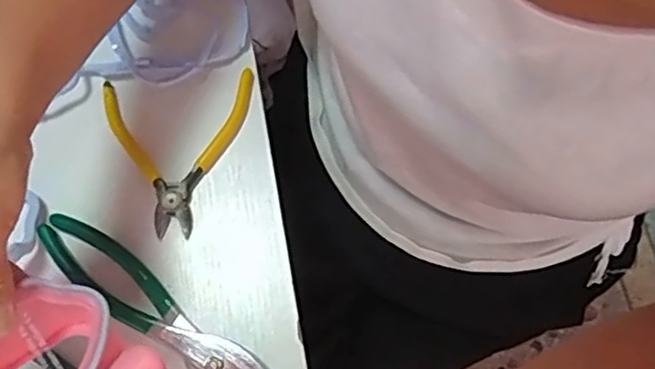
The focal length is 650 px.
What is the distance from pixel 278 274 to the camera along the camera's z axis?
434mm

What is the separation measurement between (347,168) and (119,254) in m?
0.183

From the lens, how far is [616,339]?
0.333m

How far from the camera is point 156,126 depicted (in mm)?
463

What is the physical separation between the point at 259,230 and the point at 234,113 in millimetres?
84

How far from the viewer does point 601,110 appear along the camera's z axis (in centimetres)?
26.5

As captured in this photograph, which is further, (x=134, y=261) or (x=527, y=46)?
(x=134, y=261)

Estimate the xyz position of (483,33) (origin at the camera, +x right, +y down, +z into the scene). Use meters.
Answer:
(0.064, -0.062, 0.277)

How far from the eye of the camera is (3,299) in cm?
29.4

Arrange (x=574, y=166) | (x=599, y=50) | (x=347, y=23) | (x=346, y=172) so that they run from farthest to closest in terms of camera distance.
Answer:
(x=346, y=172)
(x=347, y=23)
(x=574, y=166)
(x=599, y=50)

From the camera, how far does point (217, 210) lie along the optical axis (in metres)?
0.445

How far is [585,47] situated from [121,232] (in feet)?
1.043

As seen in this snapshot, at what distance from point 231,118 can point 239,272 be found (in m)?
0.108

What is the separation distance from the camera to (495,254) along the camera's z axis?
1.605 feet

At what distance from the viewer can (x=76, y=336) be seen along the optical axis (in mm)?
339

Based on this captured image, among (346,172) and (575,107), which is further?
(346,172)

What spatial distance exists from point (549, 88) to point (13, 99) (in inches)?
9.25

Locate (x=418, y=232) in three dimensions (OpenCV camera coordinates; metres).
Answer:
(0.068, 0.036, 0.493)

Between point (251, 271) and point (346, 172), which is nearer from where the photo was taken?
point (251, 271)

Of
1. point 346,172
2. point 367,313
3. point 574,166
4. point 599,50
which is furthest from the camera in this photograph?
point 367,313

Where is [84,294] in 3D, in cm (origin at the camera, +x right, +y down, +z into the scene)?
(-12.2, 5.5, 32.0)

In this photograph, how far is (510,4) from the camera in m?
0.259

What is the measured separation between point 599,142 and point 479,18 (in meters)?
0.071
